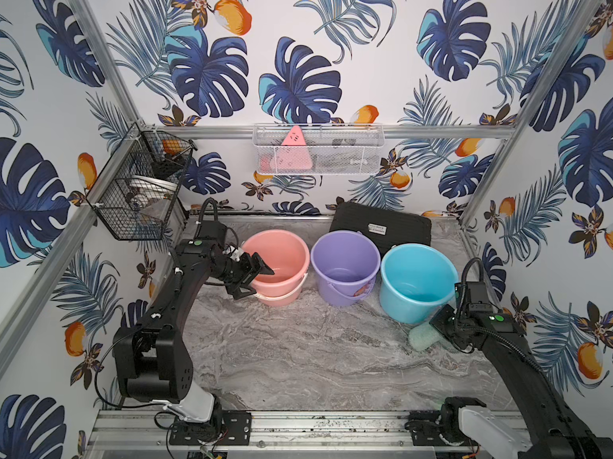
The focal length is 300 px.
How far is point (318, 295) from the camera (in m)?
1.01
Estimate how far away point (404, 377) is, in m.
0.84
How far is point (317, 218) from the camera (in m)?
1.29
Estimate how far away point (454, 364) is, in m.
0.87
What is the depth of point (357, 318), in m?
0.96
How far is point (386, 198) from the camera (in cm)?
120.3
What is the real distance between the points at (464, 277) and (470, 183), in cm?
64.7
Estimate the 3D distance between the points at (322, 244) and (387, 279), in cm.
22.7
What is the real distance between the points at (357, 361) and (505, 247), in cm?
64.3
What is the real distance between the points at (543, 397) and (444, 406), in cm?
27.8
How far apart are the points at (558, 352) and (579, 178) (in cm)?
45.7
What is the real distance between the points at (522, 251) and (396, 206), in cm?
47.4
